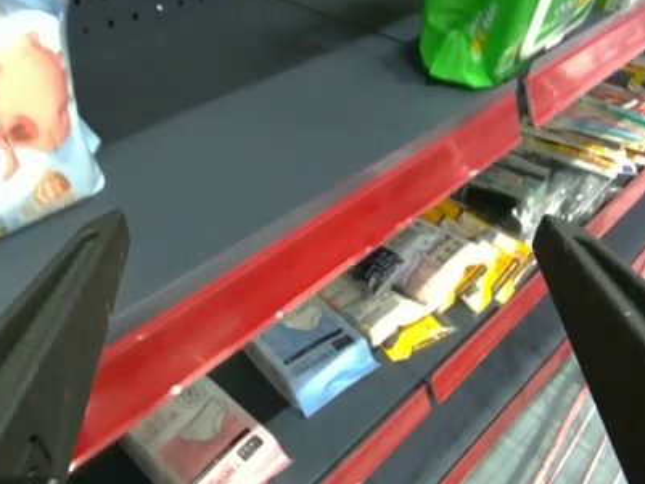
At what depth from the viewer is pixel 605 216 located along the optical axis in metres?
0.95

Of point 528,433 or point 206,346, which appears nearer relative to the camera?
point 206,346

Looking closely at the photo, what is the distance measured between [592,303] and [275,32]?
1.467ft

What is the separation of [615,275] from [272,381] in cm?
60.8

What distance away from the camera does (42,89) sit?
246 mm

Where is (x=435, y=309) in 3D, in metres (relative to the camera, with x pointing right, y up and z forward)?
(0.158, -0.097, 0.766)

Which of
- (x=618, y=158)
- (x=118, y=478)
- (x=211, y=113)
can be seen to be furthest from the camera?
(x=618, y=158)

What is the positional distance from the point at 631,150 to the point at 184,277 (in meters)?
1.06

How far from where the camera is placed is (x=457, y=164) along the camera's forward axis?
37.7 cm

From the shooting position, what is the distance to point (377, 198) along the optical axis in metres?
0.33

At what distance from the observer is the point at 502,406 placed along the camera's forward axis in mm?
1093

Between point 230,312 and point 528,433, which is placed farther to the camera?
point 528,433

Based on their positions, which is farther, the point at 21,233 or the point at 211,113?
the point at 211,113

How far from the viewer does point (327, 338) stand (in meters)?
0.69

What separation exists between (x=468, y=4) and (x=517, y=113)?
0.09 m

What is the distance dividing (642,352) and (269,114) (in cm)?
31.7

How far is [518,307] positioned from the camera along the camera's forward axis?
0.81 meters

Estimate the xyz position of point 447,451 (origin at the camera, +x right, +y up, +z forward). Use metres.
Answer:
(0.239, -0.403, 1.026)

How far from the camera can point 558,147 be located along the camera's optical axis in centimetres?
104.5

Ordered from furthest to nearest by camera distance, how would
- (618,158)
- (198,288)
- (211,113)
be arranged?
(618,158) → (211,113) → (198,288)

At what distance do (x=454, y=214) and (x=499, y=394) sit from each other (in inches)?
17.97

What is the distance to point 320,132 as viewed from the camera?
35.6 centimetres

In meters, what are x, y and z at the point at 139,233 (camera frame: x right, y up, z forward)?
(-0.099, 0.004, 0.280)
